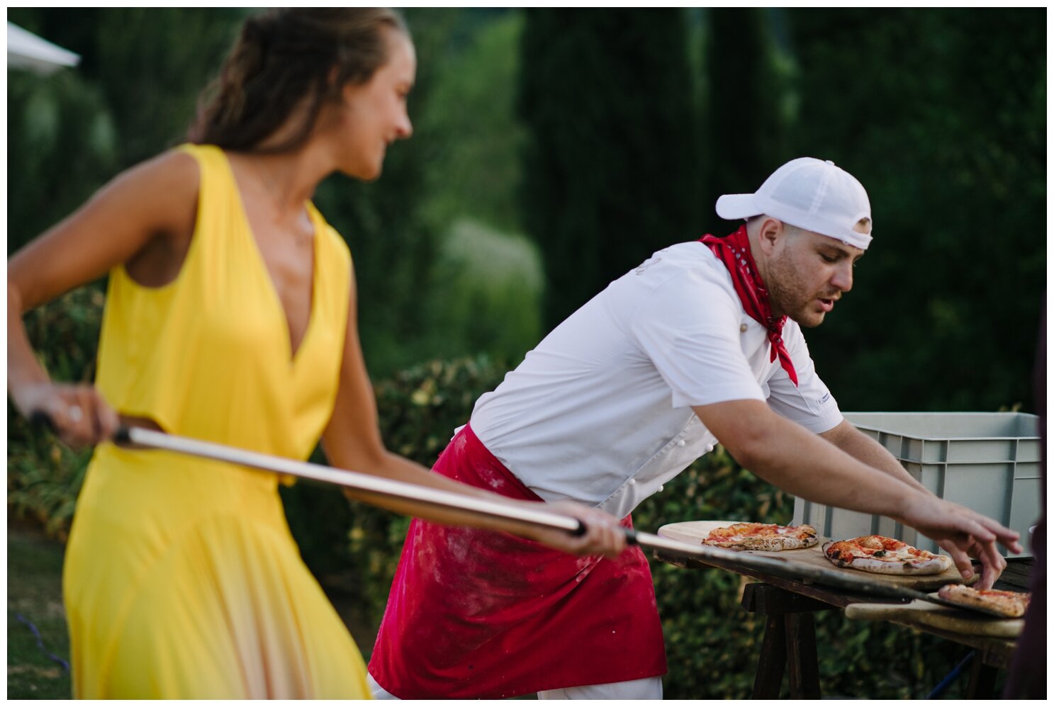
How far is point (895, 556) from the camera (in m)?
2.988
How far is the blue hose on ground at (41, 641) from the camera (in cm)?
505.1
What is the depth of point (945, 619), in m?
2.506
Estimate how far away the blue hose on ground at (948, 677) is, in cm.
327.4
